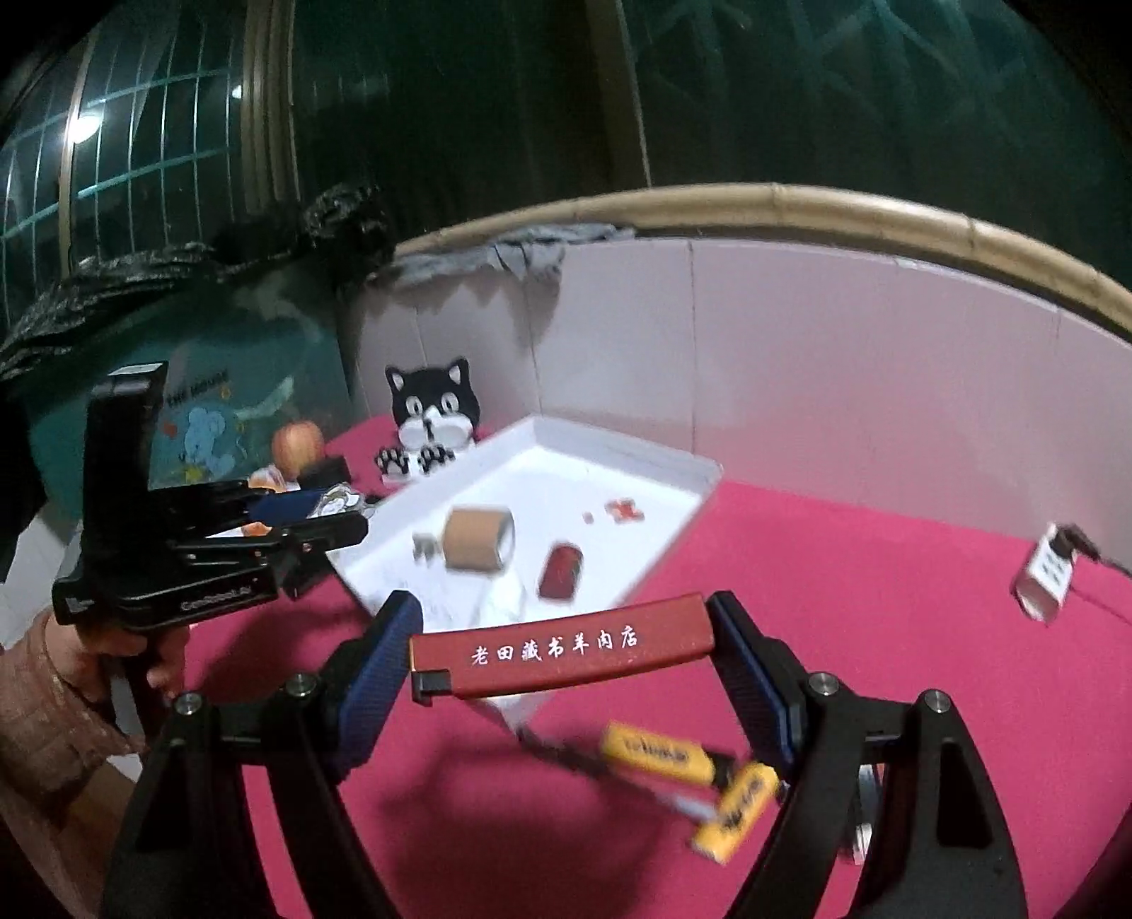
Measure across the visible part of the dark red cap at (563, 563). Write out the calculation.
Real size ≈ 4.7 cm
Opposite edges: (553, 600), (570, 543)
Size in pixels = √((570 - 553)² + (600 - 543)²) = 59 px
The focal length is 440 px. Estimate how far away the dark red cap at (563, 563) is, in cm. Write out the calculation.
Depth = focal length × real size / size in pixels = 440 × 4.7 / 59 = 35.1 cm
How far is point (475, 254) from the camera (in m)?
0.476
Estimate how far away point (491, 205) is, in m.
0.549
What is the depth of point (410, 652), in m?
0.098
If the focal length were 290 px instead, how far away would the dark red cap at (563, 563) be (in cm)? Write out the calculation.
Depth = focal length × real size / size in pixels = 290 × 4.7 / 59 = 23.1 cm
